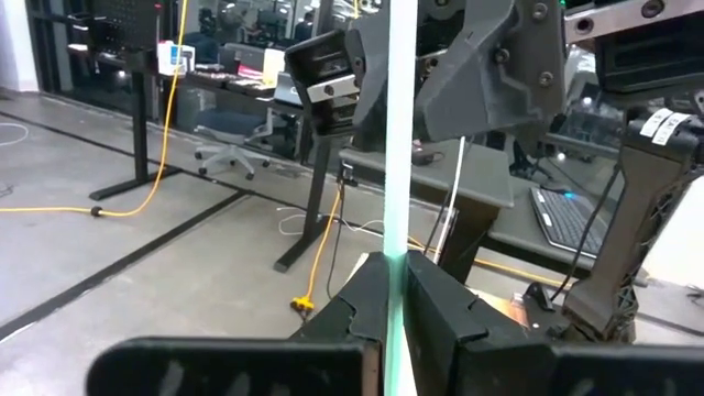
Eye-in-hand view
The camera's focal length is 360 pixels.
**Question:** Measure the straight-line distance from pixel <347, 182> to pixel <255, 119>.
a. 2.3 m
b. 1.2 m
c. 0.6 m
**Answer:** a. 2.3 m

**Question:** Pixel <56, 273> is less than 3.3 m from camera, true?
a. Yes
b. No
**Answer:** a. Yes

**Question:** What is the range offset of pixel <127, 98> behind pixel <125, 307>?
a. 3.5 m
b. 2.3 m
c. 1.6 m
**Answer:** b. 2.3 m

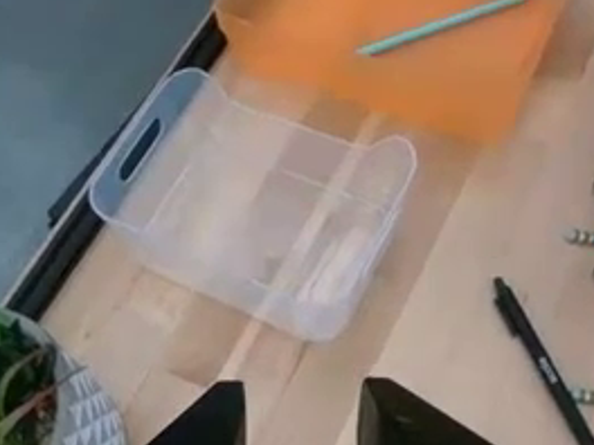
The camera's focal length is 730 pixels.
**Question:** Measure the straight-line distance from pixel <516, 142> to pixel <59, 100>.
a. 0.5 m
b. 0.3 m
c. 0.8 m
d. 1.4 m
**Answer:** d. 1.4 m

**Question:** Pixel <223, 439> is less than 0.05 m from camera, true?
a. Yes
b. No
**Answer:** b. No

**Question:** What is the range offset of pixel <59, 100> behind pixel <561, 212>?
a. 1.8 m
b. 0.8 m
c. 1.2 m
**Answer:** c. 1.2 m

